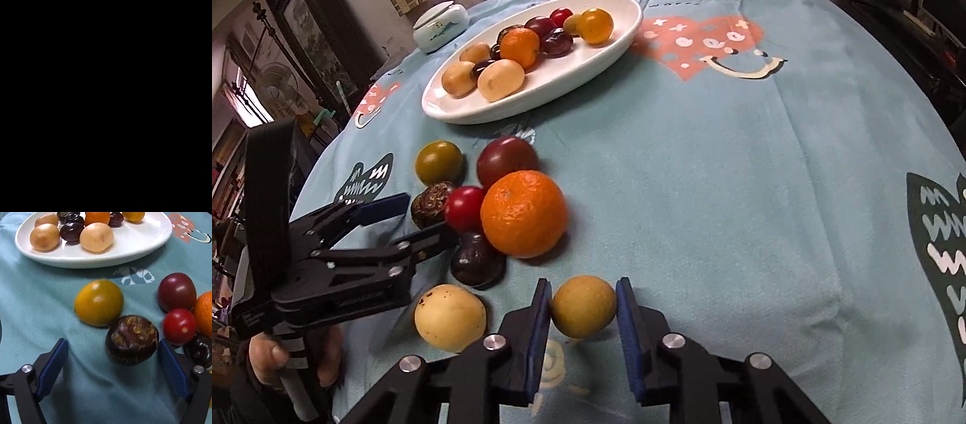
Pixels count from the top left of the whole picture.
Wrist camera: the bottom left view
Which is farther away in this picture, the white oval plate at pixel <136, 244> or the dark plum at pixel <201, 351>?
the white oval plate
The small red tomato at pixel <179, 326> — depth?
9.9 cm
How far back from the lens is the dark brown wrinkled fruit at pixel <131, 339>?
10.1 cm
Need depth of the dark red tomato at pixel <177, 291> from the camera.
11.2 cm
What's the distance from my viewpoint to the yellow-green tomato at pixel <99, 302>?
10.8 cm
